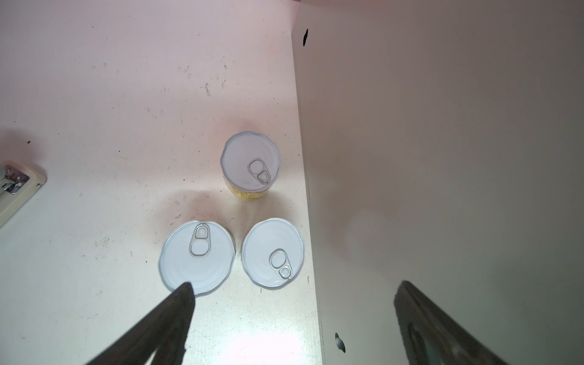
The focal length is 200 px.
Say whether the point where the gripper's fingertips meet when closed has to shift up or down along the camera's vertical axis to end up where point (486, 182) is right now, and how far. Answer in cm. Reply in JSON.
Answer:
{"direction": "up", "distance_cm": 5.0}

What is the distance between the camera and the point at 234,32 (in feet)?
1.178

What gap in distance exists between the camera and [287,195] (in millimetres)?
319

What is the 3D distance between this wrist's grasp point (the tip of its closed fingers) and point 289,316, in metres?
0.227

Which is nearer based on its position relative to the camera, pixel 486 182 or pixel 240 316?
pixel 486 182

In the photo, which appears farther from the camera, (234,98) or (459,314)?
(234,98)

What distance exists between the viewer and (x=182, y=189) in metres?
0.283

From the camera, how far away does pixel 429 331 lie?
72 millimetres

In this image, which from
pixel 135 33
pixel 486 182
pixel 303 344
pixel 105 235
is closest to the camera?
pixel 486 182

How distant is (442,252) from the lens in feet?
0.378

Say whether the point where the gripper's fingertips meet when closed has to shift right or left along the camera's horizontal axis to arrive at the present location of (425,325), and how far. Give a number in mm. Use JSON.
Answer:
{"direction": "right", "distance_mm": 48}

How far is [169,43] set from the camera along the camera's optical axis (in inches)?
12.75

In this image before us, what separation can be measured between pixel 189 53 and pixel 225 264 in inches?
12.16

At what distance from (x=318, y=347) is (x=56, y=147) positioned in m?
0.419

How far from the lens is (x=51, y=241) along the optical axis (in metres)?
0.236

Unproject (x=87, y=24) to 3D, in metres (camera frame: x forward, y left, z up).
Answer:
(0.298, 0.302, 0.210)

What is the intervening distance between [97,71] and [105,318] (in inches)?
11.87

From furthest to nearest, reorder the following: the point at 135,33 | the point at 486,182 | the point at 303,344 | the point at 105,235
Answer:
the point at 135,33 > the point at 303,344 > the point at 105,235 > the point at 486,182

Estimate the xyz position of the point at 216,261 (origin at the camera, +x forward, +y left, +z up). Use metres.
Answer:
(0.221, 0.084, -0.084)

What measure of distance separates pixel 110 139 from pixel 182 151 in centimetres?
8.9

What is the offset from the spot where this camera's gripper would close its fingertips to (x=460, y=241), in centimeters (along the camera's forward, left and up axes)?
(1.2, -8.7, 2.1)

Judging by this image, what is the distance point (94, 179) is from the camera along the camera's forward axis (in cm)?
25.9

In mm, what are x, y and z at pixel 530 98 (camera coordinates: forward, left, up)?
(79, -92, 30)

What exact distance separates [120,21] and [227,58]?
0.159 metres

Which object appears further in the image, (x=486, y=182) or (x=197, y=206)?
(x=197, y=206)

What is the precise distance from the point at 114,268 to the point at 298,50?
0.391 meters

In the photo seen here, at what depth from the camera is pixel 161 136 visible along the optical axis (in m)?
0.291
